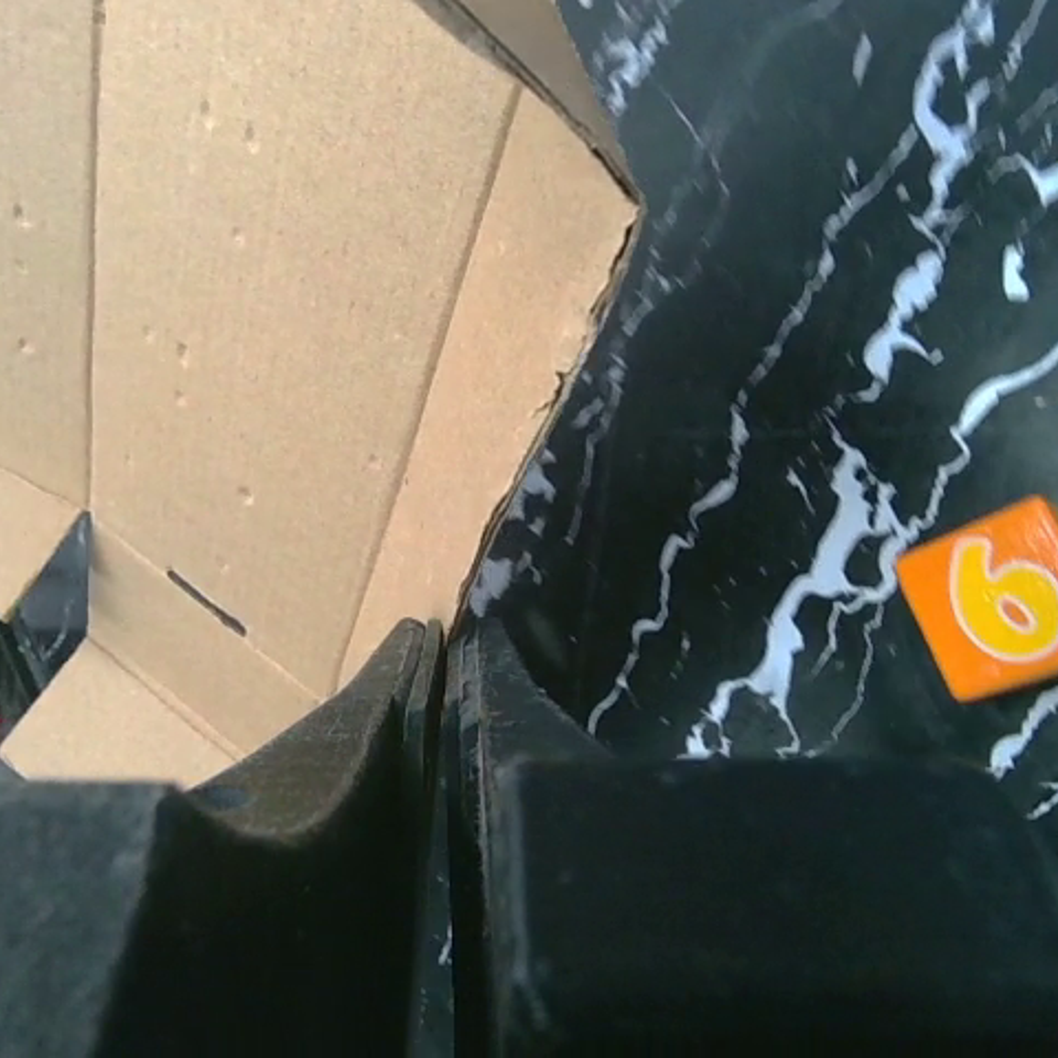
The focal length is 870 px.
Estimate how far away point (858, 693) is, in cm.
19.6
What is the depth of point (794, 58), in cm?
22.0
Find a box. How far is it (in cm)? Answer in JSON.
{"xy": [239, 281], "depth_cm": 16.4}
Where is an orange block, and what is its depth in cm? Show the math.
Position in the image: (1012, 600)
Edge pixels: (979, 521), (1050, 678)
Size in pixels = √((1050 − 979)² + (678 − 521)²) = 172 px
Real size ≈ 2.9 cm
Depth = focal length × real size / size in pixels = 870 × 2.9 / 172 = 14.7 cm
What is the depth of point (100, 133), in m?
0.168
